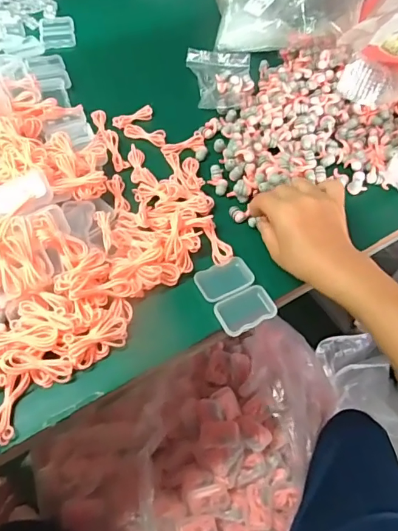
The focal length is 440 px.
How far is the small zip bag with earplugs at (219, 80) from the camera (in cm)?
63.9
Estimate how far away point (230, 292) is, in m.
0.43
